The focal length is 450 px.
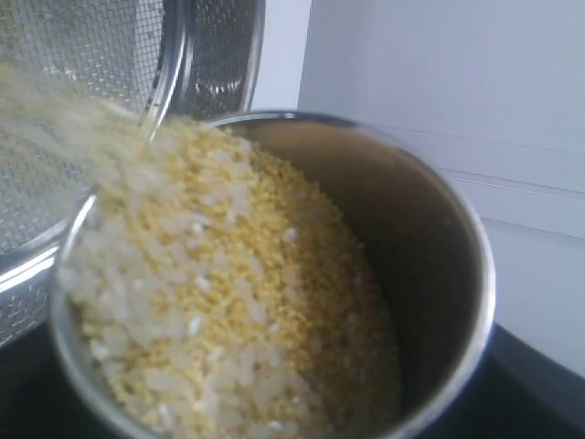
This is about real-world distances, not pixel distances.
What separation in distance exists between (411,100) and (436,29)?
114 mm

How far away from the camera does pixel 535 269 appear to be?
71.2cm

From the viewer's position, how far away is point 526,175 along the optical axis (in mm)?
707

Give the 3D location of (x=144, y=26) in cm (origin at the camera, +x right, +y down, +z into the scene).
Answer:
(-7.0, -8.4, 21.8)

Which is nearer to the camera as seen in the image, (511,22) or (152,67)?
(152,67)

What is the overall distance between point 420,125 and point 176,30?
2.002ft

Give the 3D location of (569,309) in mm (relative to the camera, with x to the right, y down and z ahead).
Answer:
(423, 164, 691)

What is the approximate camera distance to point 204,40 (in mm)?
221

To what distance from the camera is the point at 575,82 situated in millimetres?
659

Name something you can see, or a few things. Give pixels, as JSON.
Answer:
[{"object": "small steel cup", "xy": [462, 240]}]

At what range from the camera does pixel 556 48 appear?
2.173ft

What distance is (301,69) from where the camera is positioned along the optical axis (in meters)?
0.445

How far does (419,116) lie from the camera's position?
2.506 ft

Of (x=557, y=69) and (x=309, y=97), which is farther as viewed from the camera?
(x=309, y=97)

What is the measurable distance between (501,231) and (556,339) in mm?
180

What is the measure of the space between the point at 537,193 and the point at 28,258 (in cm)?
71.1

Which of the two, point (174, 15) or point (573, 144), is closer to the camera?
point (174, 15)

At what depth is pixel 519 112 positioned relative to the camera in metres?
0.698
